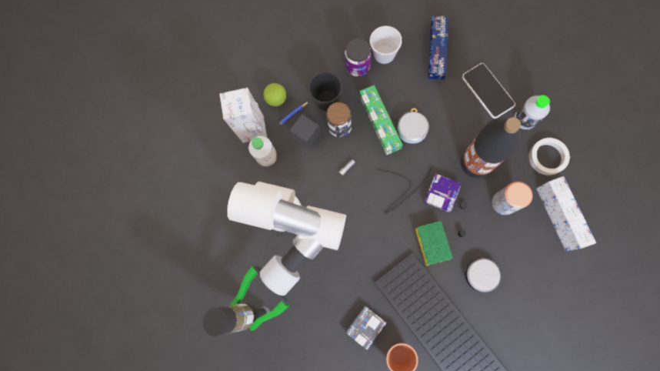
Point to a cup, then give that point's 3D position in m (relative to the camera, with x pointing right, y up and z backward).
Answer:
(385, 44), at (0.165, 0.419, -1.352)

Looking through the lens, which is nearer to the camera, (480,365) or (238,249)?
(480,365)

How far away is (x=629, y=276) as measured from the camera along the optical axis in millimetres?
1177

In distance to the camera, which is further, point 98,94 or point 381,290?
point 98,94

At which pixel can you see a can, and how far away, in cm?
(412, 127), 126.2 cm

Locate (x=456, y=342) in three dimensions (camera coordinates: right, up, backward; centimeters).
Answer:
(32.0, -39.6, -115.3)

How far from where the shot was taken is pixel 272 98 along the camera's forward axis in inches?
50.63

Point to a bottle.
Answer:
[262,151]

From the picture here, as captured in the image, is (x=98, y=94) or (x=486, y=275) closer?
(x=486, y=275)

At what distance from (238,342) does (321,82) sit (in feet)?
2.44

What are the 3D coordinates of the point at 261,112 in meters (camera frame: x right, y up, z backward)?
(-0.197, 0.208, -1.302)

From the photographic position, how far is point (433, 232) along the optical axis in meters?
1.19

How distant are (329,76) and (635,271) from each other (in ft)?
3.13

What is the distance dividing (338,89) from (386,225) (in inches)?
15.83

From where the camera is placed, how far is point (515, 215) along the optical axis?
1.23 meters

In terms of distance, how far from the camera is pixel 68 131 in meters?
1.36

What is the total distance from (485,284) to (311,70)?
0.77 m

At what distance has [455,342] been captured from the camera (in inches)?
45.38

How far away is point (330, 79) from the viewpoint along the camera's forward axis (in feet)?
4.20

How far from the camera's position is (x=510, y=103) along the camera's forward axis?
1.29m
